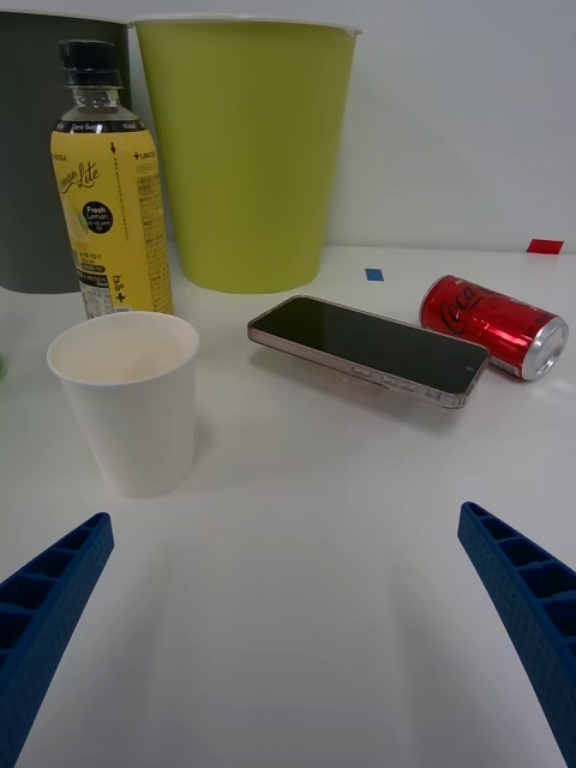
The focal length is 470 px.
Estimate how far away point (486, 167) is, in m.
0.573
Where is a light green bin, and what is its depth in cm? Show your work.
Position in the image: (247, 157)
Edges: (246, 21), (246, 293)
Size in the image = 293 − 21 = 272 px
Actual size ≈ 22.6 cm
Depth = focal length × actual size / size in the image = 470 × 22.6 / 272 = 39.1 cm
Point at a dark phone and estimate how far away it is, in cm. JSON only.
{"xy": [370, 347], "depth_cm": 32.4}
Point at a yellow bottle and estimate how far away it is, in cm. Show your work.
Position in the image: (111, 191)
Edges: (58, 185), (158, 172)
Size in the image = √((158 − 58)² + (185 − 172)²) = 101 px
Actual size ≈ 6.1 cm
Depth = focal length × actual size / size in the image = 470 × 6.1 / 101 = 28.4 cm
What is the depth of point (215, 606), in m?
0.207
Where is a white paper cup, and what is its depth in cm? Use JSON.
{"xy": [125, 403], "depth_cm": 20.8}
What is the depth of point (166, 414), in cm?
22.5
